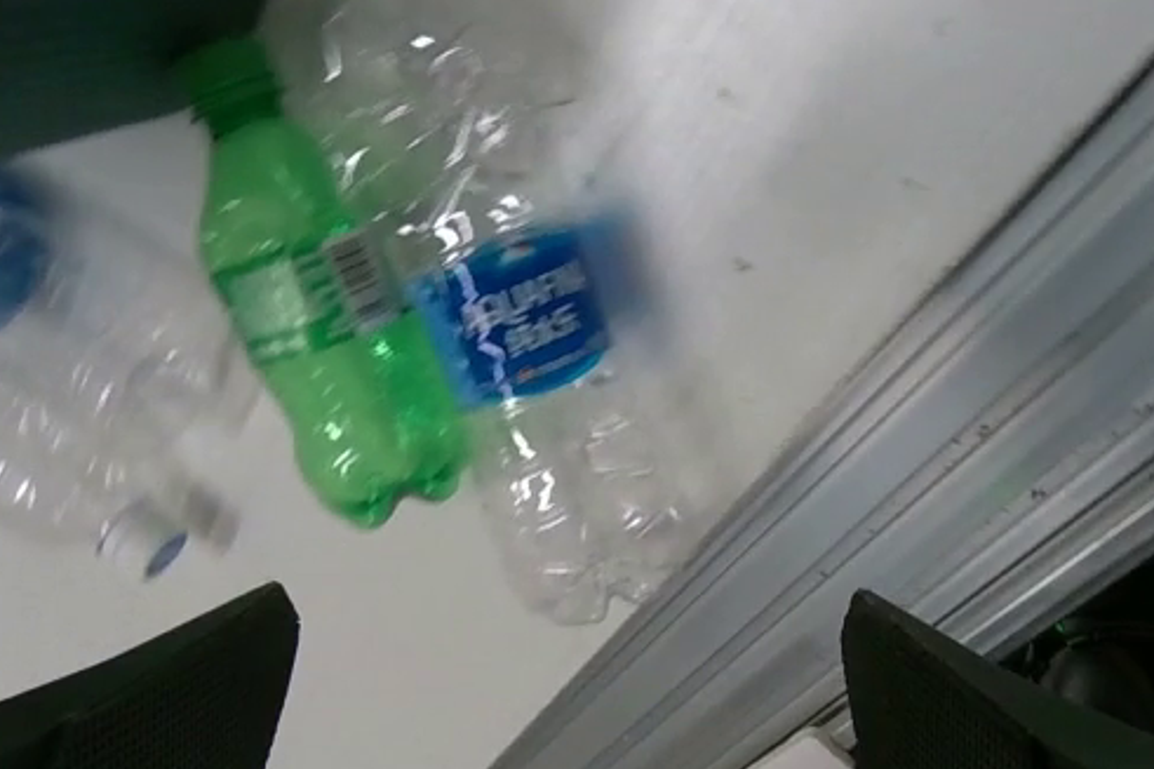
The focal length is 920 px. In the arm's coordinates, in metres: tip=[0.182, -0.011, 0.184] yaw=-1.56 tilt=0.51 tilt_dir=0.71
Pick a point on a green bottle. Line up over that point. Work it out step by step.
Green bottle: at (299, 269)
Where the gripper would land: (775, 300)
Offset right in the picture ≈ -0.139 m
Offset up in the picture ≈ 0.010 m
Picture right, in the arm's axes = (cos(yaw), sin(yaw)) = (cos(-1.56), sin(-1.56)) = (0.011, -1.000)
Picture up, in the arm's axes = (-sin(yaw), cos(yaw)) = (1.000, 0.011)
Move = offset right × picture right + offset up × picture up = -0.139 × (0.011, -1.000) + 0.010 × (1.000, 0.011) = (0.008, 0.139) m
New position = tip + move = (0.182, -0.011) + (0.008, 0.139) = (0.190, 0.128) m
Distance to move = √(0.008² + 0.139²) = 0.139 m
Lined up before the move (within 0.02 m)? 0.139 ≥ 0.02, so no
